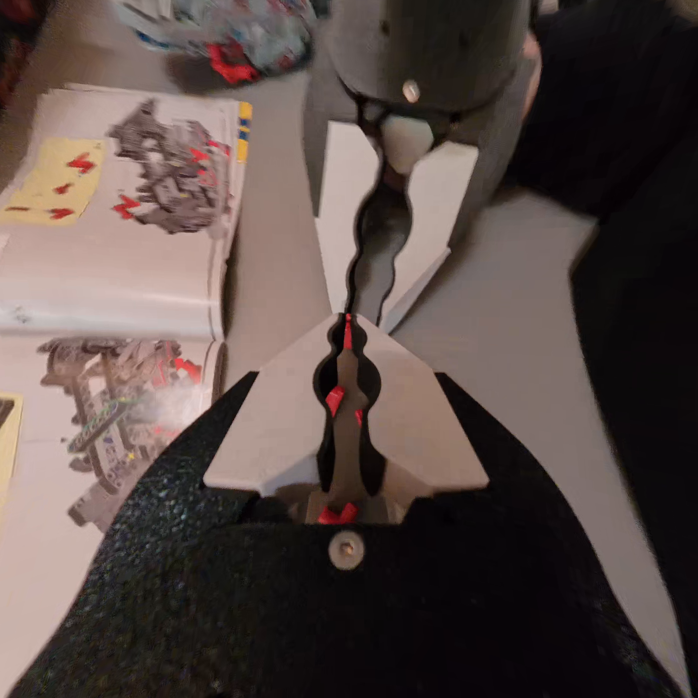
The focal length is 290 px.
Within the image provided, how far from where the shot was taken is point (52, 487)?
138mm

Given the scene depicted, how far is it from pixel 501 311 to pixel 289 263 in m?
0.147

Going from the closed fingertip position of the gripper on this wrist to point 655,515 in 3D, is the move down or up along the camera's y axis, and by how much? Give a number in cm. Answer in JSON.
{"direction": "down", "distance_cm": 10.4}

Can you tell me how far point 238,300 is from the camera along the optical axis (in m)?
0.181

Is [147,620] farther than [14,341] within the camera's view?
No

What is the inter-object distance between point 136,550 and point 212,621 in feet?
0.072

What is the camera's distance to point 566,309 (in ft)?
0.677

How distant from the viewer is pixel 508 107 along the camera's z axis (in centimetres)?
11.8

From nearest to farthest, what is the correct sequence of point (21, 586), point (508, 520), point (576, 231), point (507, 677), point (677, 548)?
point (507, 677) → point (508, 520) → point (21, 586) → point (677, 548) → point (576, 231)

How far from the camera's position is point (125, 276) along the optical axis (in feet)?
0.520

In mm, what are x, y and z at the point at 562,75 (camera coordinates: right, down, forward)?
(130, -167, 178)

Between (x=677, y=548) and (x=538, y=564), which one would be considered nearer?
(x=538, y=564)

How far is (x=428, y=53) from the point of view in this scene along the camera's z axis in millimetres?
115

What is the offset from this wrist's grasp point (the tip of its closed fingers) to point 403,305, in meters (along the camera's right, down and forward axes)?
(0.030, -0.009, 0.007)

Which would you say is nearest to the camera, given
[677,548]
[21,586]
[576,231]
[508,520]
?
[508,520]

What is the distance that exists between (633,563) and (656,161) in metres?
0.240

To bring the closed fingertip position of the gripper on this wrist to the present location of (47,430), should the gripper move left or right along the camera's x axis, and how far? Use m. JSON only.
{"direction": "left", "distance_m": 0.146}

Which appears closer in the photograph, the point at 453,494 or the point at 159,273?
the point at 453,494

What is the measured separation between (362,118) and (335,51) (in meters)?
0.025

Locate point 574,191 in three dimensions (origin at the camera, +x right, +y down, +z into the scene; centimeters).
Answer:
(16.7, -11.6, 21.7)

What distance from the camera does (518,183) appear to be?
23.5 cm

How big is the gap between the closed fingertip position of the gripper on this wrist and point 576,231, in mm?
206

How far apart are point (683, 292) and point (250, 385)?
0.210 metres

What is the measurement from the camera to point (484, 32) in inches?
4.30

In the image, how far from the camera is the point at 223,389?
16.6cm

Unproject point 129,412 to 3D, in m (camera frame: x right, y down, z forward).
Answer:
(-0.111, 0.032, 0.148)

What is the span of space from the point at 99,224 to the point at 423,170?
18.3 centimetres
